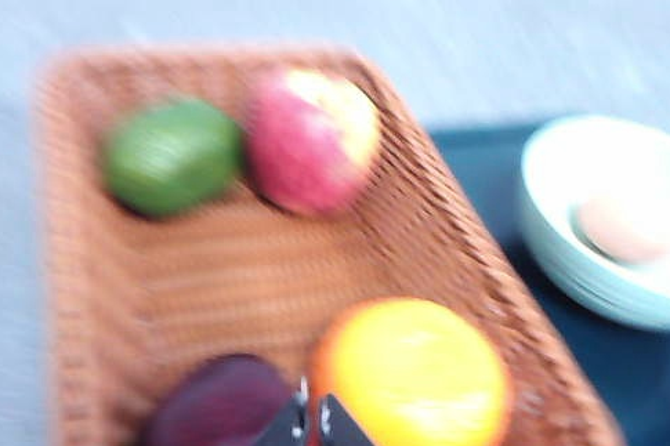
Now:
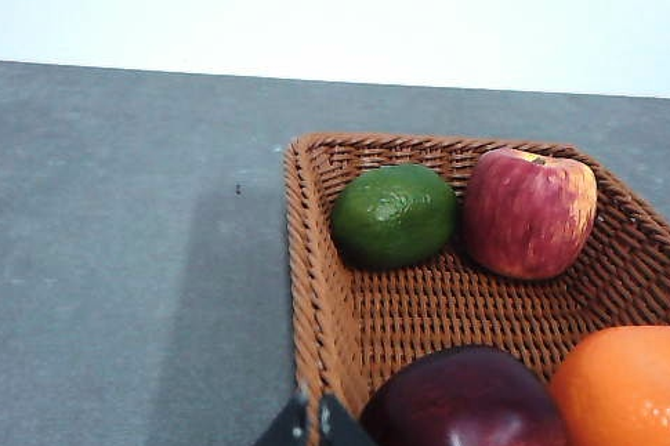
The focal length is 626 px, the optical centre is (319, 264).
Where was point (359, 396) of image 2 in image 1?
[137, 392]
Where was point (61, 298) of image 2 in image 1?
out of view
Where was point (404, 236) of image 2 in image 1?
[183, 189]
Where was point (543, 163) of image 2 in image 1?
[321, 102]
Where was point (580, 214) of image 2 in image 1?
[360, 154]
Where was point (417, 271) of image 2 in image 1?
[206, 211]
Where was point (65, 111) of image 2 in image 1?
out of view
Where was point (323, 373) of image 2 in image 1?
[77, 422]
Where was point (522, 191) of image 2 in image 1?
[301, 136]
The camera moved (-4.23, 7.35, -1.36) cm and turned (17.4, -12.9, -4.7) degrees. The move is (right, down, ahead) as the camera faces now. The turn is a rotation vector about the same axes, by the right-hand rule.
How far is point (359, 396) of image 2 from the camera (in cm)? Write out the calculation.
Same point in image 1: (137, 392)
Lens distortion: small
Without the rotation = (137, 392) rotated by (-17.4, 12.9, 4.7) degrees = (253, 589)
Parallax in y = 589 - 396 = 193 px
Pixels from centre = 589 - 264 = 325 px
Depth = (focal length · move down - pixels from centre · move ahead) / parallax = (626 · 7.35 - 325 · (-1.36)) / 193 = (4601.1 - (-442)) / 193 = 5043.1 / 193 = 26.1 cm
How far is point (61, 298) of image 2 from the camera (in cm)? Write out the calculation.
Same point in image 1: out of view, so can't triangulate
Estimated depth ≈ 34.1 cm
